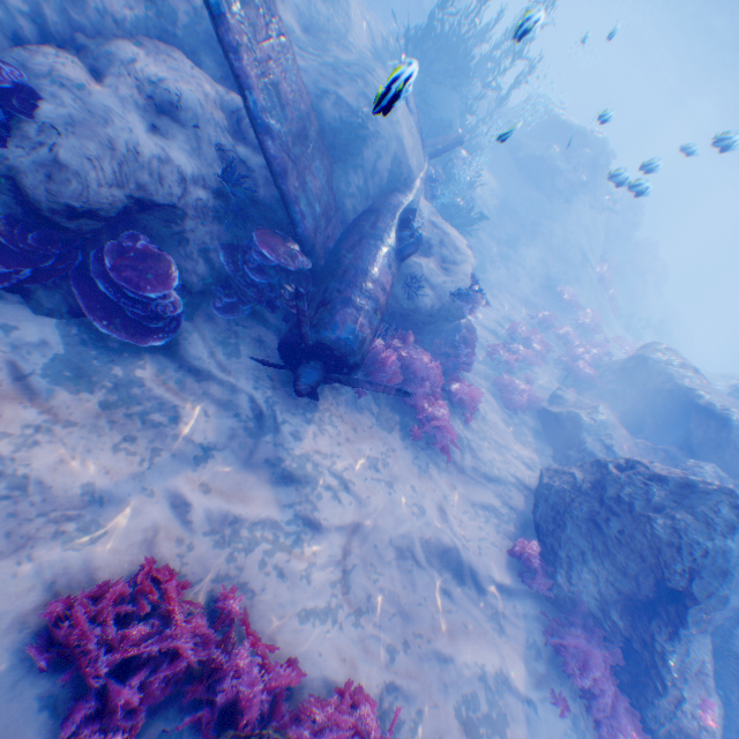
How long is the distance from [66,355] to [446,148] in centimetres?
1174

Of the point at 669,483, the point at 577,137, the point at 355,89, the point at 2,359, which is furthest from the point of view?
the point at 577,137

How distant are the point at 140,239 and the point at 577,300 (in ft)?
70.2

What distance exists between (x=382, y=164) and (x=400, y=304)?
335cm

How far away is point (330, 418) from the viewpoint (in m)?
7.03

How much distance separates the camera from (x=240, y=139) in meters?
6.60

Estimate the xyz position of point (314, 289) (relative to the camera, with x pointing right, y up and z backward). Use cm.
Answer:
(-101, 148, -681)

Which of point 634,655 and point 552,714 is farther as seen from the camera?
point 634,655

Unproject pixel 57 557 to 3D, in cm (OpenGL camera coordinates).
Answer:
(-311, -187, -367)

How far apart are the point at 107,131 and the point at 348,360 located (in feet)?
14.4

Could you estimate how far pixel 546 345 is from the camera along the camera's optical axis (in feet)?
52.5

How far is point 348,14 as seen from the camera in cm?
1033

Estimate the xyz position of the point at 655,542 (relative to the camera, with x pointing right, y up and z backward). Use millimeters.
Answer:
(4876, -2945, -6305)

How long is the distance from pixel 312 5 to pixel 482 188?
1201 cm

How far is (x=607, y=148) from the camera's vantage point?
21484mm

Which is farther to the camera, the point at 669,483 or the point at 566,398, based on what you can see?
the point at 566,398

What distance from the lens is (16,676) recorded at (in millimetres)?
3094

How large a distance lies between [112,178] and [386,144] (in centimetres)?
627

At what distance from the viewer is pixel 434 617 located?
602 centimetres

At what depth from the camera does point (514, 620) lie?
6793 millimetres

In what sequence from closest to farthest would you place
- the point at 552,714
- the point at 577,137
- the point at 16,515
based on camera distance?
the point at 16,515 → the point at 552,714 → the point at 577,137

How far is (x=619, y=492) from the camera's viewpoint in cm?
718
